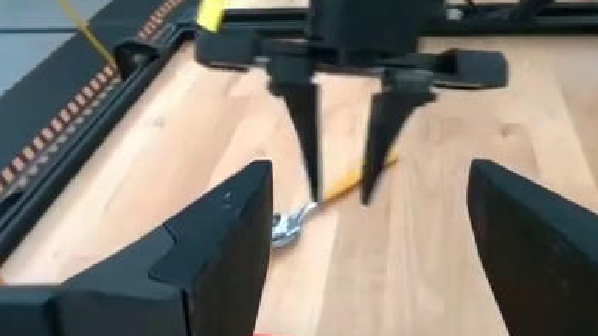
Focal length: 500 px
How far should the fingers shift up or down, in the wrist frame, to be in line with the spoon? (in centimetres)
20.6 centimetres down.
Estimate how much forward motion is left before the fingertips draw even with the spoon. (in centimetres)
30.0 centimetres.
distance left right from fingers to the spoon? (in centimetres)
4.6 centimetres left.
